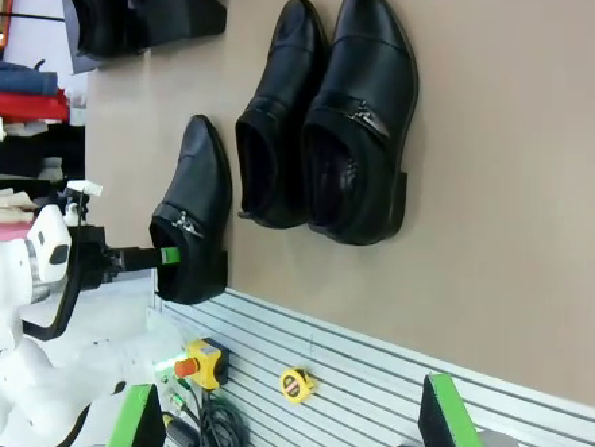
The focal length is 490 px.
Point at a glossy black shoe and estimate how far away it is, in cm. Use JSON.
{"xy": [189, 220], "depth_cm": 67.1}
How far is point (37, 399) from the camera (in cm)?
80.5
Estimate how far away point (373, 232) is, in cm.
45.6
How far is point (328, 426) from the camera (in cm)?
79.4
